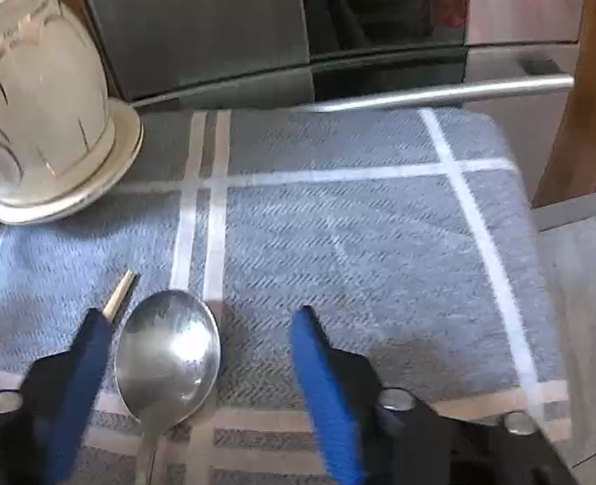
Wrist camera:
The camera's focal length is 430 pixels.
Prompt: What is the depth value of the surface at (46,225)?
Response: 20 centimetres

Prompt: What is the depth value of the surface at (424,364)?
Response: 15 centimetres

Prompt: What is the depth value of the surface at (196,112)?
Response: 25 centimetres

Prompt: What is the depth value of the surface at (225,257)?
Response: 19 centimetres

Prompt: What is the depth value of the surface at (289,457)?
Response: 13 centimetres

